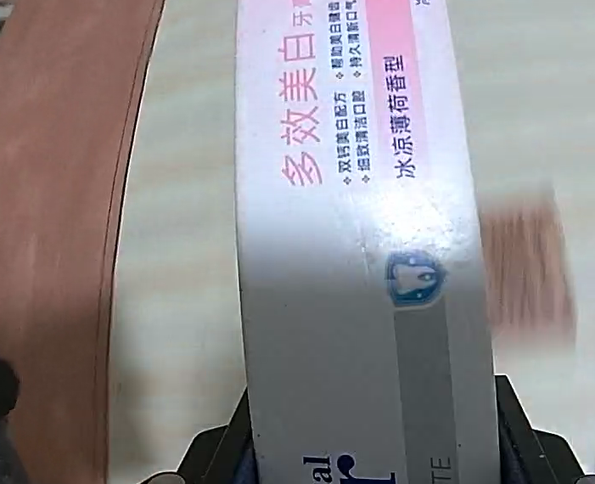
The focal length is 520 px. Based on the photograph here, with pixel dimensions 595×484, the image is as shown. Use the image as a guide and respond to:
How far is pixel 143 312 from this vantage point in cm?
30.8

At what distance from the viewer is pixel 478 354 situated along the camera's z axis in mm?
85

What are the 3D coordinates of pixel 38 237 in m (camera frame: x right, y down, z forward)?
(-0.201, -0.004, 0.369)

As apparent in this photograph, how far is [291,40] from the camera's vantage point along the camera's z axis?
0.099m

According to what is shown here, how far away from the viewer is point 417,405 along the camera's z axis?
85 millimetres

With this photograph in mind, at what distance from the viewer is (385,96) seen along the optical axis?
9.4cm

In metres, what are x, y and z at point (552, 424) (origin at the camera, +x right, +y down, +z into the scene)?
(0.115, 0.085, 0.209)

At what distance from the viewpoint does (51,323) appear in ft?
1.088

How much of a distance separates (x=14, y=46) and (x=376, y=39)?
1.925 ft

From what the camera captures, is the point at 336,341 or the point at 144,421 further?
the point at 144,421

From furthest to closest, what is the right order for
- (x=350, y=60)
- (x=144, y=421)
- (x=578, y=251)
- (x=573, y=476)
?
(x=144, y=421) > (x=578, y=251) > (x=350, y=60) > (x=573, y=476)

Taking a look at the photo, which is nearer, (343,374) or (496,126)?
(343,374)

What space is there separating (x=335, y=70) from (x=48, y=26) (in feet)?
1.787

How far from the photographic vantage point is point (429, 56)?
0.310 feet

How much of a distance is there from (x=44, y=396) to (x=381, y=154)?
0.311 meters

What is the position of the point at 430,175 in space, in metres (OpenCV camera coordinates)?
(0.024, -0.012, 0.091)

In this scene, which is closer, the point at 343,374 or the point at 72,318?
the point at 343,374

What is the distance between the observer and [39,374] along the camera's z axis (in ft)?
1.049

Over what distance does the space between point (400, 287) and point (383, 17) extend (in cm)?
5.4

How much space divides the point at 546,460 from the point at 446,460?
0.018 metres

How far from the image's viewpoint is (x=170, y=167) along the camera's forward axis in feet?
1.133

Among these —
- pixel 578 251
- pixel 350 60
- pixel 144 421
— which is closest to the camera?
pixel 350 60

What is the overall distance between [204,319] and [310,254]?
0.692ft
